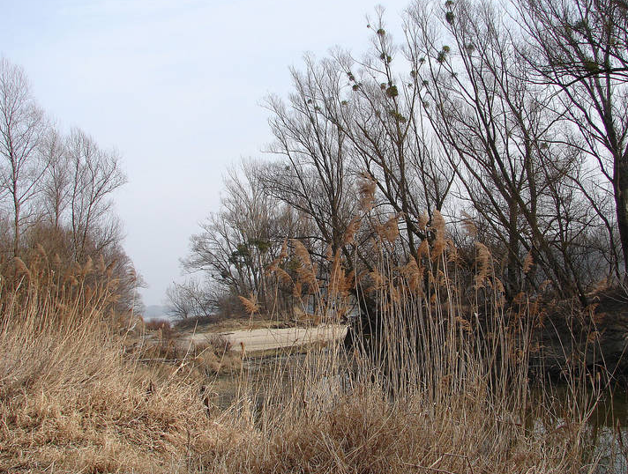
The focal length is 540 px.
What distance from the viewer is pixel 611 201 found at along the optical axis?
805cm

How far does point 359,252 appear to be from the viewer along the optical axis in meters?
4.78

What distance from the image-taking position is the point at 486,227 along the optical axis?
695 cm

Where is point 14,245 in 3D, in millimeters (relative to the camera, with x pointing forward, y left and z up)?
(8698, 4805, -134)

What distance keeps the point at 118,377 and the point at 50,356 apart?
1.70ft

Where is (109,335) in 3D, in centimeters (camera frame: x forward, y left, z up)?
(494, 186, -90)

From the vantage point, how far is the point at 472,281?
471 centimetres

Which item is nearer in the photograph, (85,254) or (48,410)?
(48,410)

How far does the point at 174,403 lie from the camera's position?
4.09 m

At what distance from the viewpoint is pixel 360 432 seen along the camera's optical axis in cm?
260

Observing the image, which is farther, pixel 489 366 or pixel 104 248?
pixel 104 248

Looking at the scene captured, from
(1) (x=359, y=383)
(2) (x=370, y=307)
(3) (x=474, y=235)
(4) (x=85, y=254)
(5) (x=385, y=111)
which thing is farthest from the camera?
(4) (x=85, y=254)

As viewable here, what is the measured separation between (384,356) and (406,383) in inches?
15.3

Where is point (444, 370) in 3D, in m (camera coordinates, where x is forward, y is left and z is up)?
(3.24, -0.79, -0.80)

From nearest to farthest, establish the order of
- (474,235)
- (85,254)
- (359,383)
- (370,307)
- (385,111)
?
(359,383) → (474,235) → (370,307) → (385,111) → (85,254)

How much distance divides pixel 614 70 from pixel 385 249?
3744 millimetres

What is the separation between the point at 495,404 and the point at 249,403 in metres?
1.60

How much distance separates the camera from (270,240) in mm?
16245

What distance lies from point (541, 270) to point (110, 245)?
15.7m

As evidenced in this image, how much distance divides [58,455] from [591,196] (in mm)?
7439

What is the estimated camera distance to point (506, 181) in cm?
735

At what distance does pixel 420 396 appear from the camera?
297 centimetres

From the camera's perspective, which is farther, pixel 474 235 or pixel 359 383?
pixel 474 235
